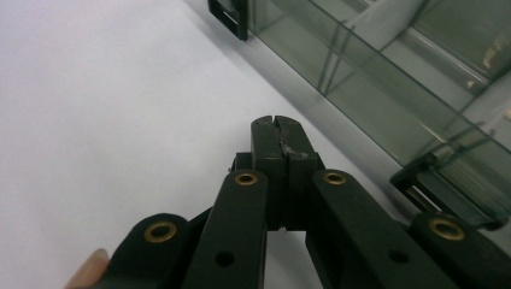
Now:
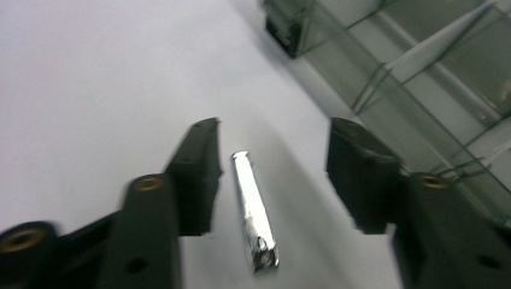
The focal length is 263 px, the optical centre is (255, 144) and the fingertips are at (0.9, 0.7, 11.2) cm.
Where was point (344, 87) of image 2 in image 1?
[303, 63]
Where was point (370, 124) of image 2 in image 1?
[341, 105]
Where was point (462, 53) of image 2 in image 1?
[436, 17]
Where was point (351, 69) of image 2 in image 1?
[308, 38]
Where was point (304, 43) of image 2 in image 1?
[254, 20]
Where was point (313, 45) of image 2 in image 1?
[268, 22]
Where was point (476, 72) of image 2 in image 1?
[455, 34]
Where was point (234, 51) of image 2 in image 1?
[177, 38]
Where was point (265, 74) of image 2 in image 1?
[215, 61]
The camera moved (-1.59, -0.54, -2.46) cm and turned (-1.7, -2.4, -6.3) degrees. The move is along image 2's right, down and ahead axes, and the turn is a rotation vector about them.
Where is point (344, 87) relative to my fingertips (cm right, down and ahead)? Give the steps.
Match in image 1: (303, 63)
Lens distortion: small
Without the rotation = (303, 63) rotated by (1.7, 2.4, 6.3) degrees = (324, 60)
Shift in y = 60 - 87 = -27 px
Pixels from centre = 60 - 144 = -84 px
Depth = (focal length * move down - pixels from centre * move ahead) / shift = (263 * (-0.54) - (-84) * (-2.46)) / (-27) = (-142.02 - 206.64) / (-27) = -348.66 / (-27) = 12.9 cm
Right of the camera = (x - centre x) * depth / focal length = (344 - 255) * 12.9 / 263 = 4.4 cm
Down from the camera = (y - centre y) * depth / focal length = (87 - 144) * 12.9 / 263 = -2.8 cm
Offset = (right, down, depth) - fingertips = (4.4, -2.8, 12.9) - (0.9, 0.7, 11.2) = (3.5, -3.5, 1.7) cm
Would closing now pinch that exact spot? no
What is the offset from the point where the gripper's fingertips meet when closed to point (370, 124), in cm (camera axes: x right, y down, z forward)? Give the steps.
Match in image 1: (341, 105)
Lens distortion: small
Without the rotation = (341, 105) rotated by (1.7, 2.4, 6.3) degrees = (358, 107)
Shift in y = 107 - 124 = -17 px
Pixels from centre = 107 - 144 = -37 px
Depth = (focal length * move down - pixels from centre * move ahead) / shift = (263 * (-0.54) - (-37) * (-2.46)) / (-17) = (-142.02 - 91.02) / (-17) = -233.04 / (-17) = 13.7 cm
Right of the camera = (x - centre x) * depth / focal length = (370 - 255) * 13.7 / 263 = 6.0 cm
Down from the camera = (y - centre y) * depth / focal length = (124 - 144) * 13.7 / 263 = -1.0 cm
Offset = (right, down, depth) - fingertips = (6.0, -1.0, 13.7) - (0.9, 0.7, 11.2) = (5.1, -1.7, 2.5) cm
Would closing now pinch that exact spot? no
